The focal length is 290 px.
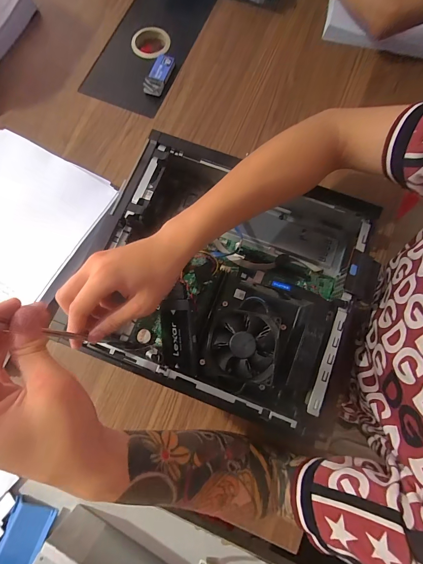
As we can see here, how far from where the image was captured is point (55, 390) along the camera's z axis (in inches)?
7.02

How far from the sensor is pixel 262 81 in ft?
1.768

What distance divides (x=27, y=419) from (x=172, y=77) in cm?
57.8

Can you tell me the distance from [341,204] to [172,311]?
25.4 centimetres

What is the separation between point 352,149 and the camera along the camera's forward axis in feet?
1.052

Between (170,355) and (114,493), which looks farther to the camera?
(170,355)

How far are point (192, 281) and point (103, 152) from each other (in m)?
0.271

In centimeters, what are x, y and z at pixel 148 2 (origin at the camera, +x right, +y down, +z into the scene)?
(-13.2, -58.3, 61.2)

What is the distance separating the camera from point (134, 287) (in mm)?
269

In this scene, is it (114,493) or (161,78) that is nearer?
(114,493)

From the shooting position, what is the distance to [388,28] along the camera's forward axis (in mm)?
508

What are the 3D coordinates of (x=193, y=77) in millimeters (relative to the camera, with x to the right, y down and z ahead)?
(-33, -371, 532)

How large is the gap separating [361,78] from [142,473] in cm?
71.3

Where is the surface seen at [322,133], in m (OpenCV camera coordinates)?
(0.123, -0.166, 0.326)

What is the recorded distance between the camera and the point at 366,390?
337mm

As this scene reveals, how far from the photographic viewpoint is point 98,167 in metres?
0.483

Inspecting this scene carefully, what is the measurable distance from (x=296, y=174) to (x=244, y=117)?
0.917 ft

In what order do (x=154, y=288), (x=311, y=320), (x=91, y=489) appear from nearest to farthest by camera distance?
(x=91, y=489) → (x=154, y=288) → (x=311, y=320)

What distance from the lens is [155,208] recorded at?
1.469 ft

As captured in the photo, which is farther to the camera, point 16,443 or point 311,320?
point 311,320

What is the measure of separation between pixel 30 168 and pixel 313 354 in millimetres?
481

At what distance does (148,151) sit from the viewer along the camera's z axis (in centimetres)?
38.5

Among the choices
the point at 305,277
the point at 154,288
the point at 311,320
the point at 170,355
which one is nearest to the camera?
the point at 154,288
